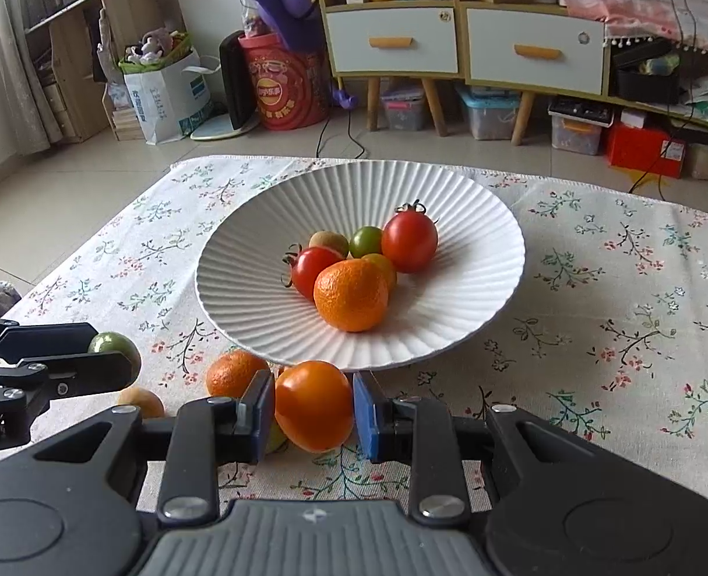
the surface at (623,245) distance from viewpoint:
1.0 ft
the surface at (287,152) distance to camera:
4.1 ft
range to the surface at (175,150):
4.7 ft
